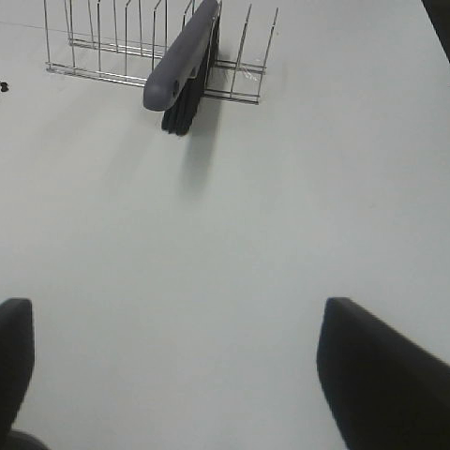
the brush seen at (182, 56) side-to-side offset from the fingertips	0.012 m right
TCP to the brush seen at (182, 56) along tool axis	0.376 m
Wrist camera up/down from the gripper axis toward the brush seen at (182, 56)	up
